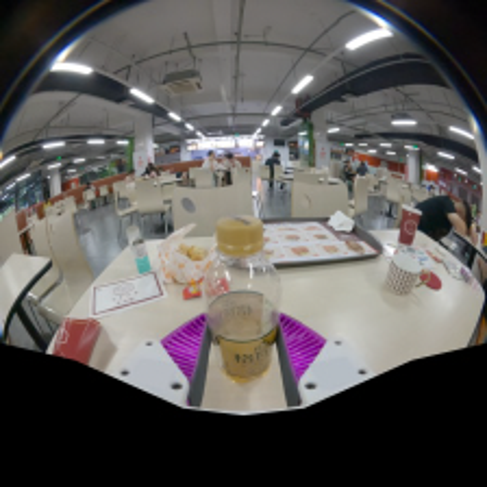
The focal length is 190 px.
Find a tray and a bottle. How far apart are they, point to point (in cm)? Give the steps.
Tray: pixel (357, 233), depth ≈ 53.2 cm
Bottle: pixel (242, 290), depth ≈ 10.2 cm
Difference across the image ≈ 36.7 cm
Depth difference = 53.2 - 10.2 = 43.0 cm
Total distance = sqrt(difference across the image^2 + depth difference^2) = sqrt(36.7^2 + 43.0^2) = 56.5 cm
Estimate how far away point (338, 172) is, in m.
5.906
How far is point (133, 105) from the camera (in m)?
3.271
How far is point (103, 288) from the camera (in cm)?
32.3
